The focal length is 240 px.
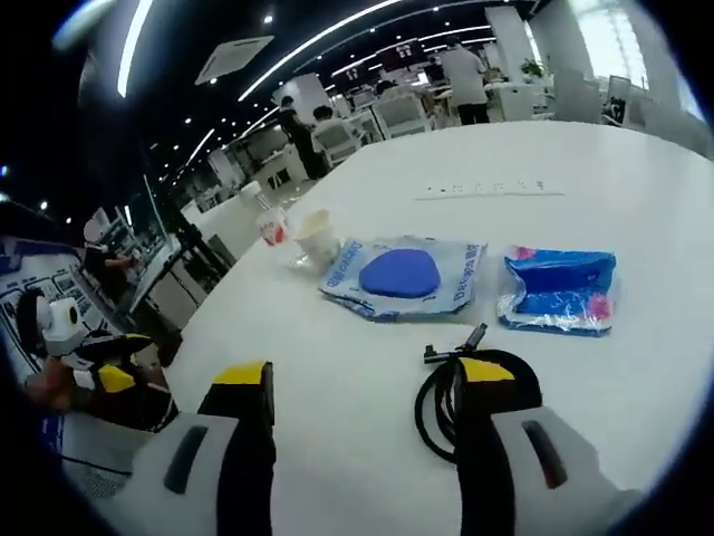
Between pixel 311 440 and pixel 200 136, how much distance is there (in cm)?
605.0

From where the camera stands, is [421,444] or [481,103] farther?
[481,103]

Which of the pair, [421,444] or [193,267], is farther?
[193,267]

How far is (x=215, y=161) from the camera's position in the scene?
171.33 inches

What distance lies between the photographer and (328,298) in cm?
33.1

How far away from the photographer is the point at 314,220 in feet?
1.16

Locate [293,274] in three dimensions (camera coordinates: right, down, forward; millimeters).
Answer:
(-122, 21, 422)

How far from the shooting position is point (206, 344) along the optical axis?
369mm

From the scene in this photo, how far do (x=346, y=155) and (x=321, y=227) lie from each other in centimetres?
261.5

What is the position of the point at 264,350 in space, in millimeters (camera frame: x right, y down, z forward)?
(-136, 125, 301)

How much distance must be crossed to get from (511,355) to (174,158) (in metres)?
6.07

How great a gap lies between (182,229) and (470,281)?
34.57 inches

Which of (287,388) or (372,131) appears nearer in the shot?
(287,388)

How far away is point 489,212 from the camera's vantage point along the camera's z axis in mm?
324

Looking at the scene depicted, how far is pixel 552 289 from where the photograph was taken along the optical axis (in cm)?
17.4

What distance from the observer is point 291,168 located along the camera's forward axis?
4.01 metres

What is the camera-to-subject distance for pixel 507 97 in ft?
5.80

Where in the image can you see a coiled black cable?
[437,404]
